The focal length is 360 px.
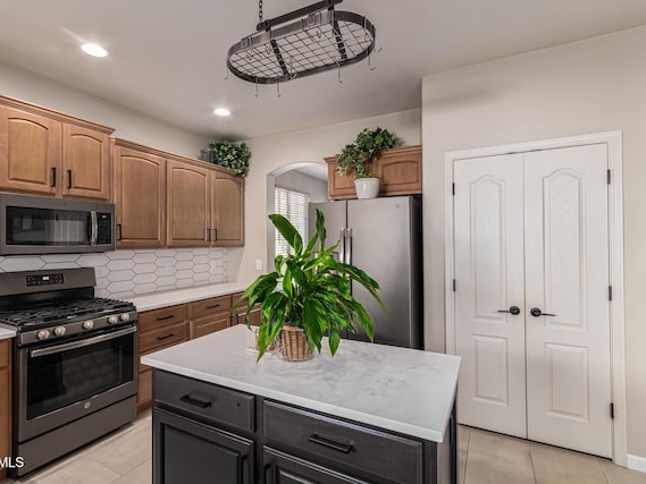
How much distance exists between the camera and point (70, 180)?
266 centimetres

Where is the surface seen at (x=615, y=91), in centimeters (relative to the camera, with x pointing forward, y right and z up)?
(244, 189, 98)

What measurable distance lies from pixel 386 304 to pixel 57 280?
2.64m

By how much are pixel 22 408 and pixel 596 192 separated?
3867 millimetres

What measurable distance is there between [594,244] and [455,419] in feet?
5.58

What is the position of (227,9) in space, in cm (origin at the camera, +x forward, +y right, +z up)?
(206, -55, 134)

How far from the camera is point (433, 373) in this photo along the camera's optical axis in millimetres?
1494

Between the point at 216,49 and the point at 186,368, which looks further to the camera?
the point at 216,49

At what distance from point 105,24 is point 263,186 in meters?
2.52

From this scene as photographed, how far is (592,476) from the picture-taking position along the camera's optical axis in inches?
90.1

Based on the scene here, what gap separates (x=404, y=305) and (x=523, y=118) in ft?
5.29

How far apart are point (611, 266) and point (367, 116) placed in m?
2.48

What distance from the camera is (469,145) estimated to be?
2845 mm

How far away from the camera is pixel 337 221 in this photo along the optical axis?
315 cm

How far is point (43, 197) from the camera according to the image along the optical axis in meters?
2.47

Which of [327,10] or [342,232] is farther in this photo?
[342,232]

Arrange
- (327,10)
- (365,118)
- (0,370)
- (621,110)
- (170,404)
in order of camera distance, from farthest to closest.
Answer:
(365,118)
(621,110)
(0,370)
(170,404)
(327,10)

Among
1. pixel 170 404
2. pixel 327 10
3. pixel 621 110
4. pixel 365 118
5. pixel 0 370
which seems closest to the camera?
pixel 327 10

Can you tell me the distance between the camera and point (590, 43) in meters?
2.49

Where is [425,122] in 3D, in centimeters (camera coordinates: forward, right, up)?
(300, 83, 97)

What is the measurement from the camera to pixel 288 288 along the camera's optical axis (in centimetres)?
145

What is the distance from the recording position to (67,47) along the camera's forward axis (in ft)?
7.76

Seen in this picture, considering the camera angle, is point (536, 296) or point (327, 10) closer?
point (327, 10)
